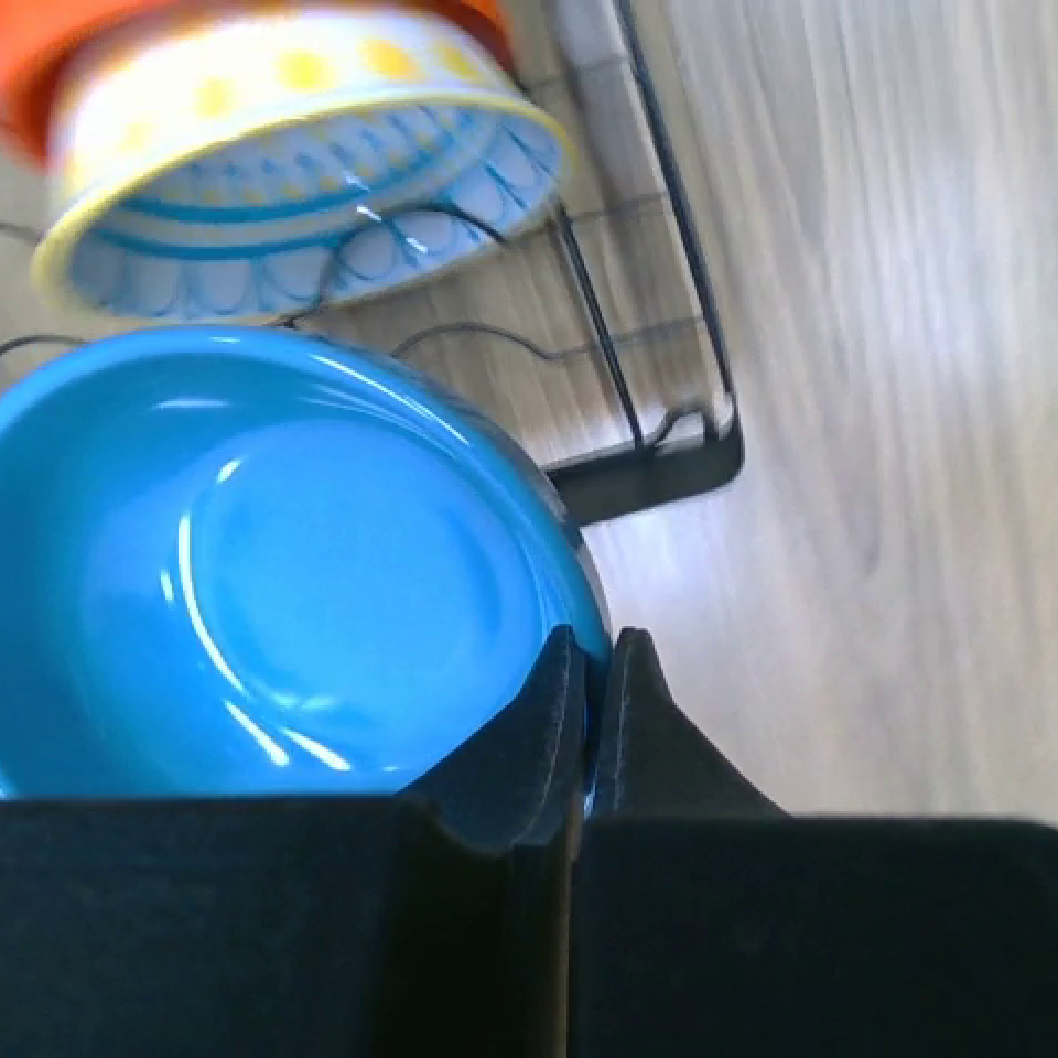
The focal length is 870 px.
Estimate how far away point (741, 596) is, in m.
0.315
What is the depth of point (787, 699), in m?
0.332
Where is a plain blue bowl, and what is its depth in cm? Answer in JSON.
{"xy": [243, 563], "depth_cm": 16.2}
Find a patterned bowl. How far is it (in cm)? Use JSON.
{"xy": [256, 159], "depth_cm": 23.7}
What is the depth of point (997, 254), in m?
0.268
